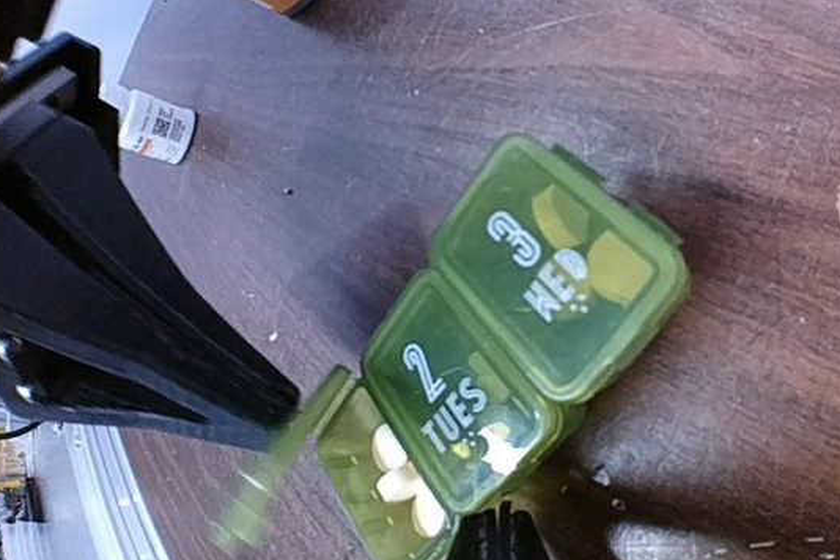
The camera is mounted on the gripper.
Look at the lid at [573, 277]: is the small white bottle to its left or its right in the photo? left
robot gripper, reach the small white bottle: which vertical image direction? up
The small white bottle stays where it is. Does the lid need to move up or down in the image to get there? up
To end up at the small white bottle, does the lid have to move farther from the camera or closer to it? farther
